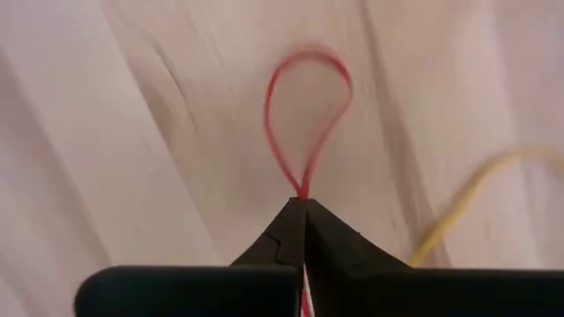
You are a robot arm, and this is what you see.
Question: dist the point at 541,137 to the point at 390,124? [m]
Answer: 0.067m

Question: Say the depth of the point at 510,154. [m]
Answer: 0.122m

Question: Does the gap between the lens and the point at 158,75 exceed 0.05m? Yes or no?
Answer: Yes

